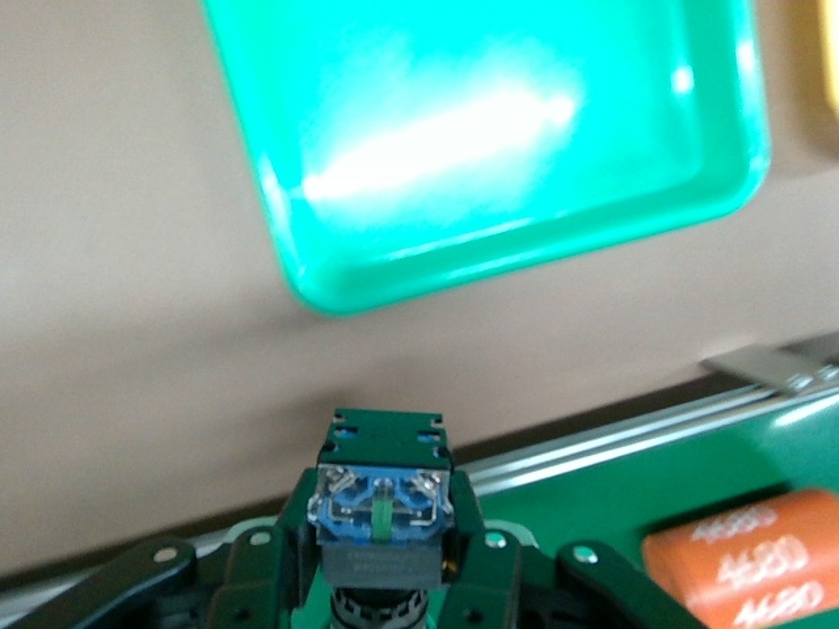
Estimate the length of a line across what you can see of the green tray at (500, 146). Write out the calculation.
Physical size ~ 25.9 cm
Edges: (251, 157), (767, 157)
Apparent size = 767 - 251 = 516 px
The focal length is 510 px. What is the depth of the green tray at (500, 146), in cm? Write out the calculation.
Depth = focal length * physical size / apparent size = 510 * 25.9 / 516 = 25.6 cm
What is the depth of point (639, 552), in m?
0.248
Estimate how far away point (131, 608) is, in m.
0.096
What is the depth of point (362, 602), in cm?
13.6
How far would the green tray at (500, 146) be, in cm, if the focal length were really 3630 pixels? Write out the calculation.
Depth = focal length * physical size / apparent size = 3630 * 25.9 / 516 = 182.2 cm
